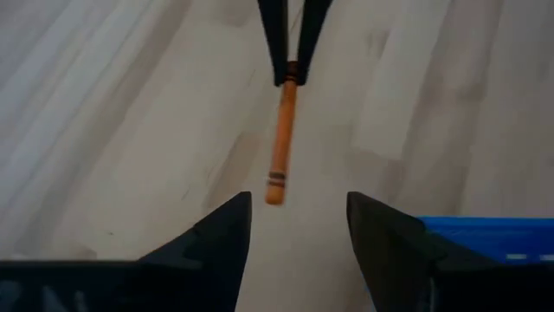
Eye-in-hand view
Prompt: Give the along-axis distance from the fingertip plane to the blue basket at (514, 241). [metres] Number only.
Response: 0.045

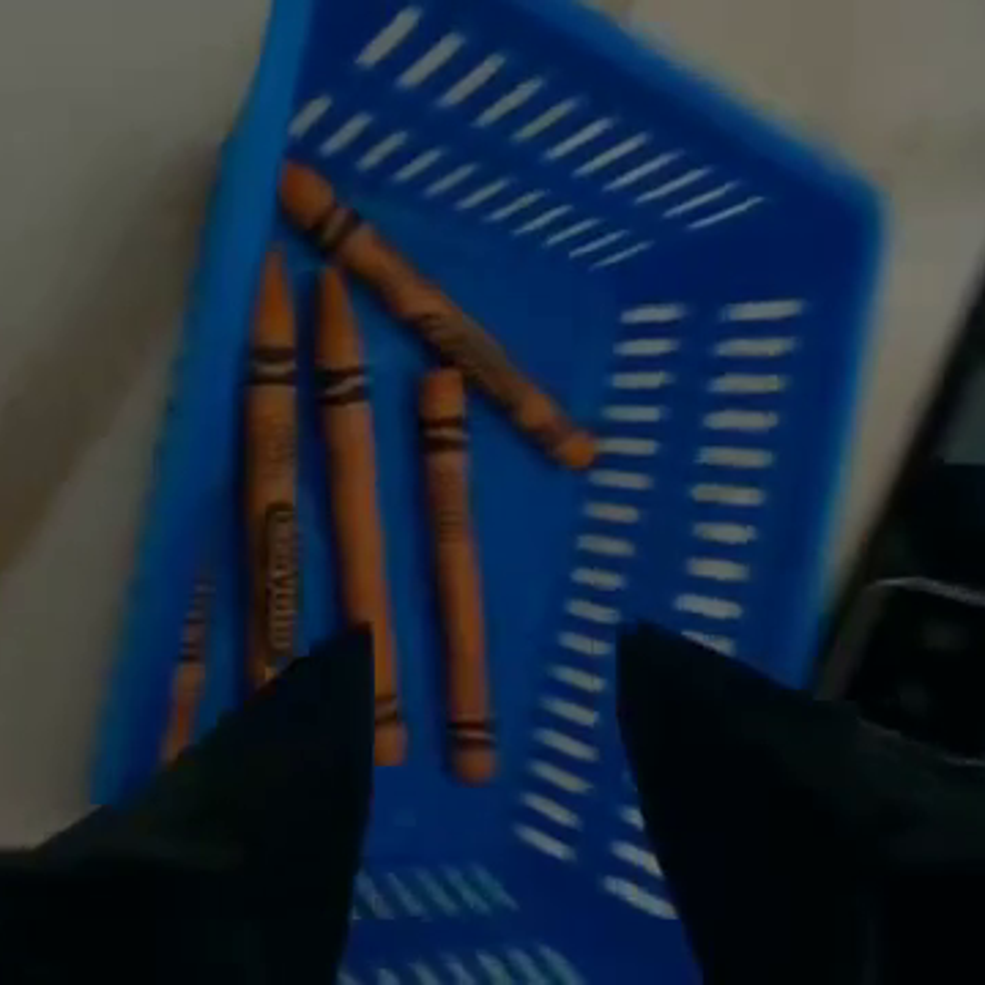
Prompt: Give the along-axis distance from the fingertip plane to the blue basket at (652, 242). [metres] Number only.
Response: 0.080

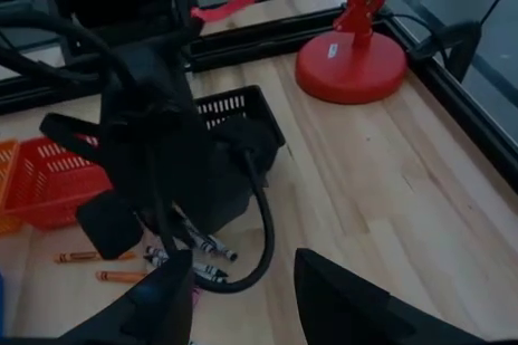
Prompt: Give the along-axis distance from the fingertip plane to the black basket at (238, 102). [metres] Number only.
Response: 0.388

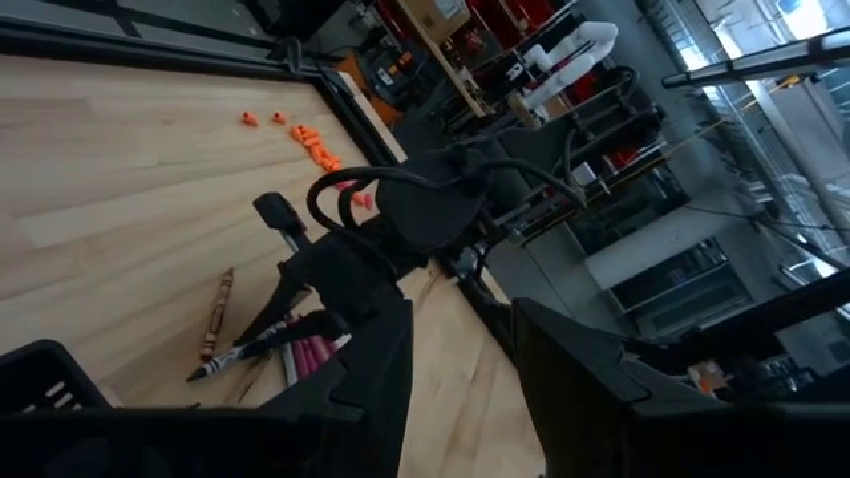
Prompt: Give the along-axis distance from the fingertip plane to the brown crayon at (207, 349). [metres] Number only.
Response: 0.179

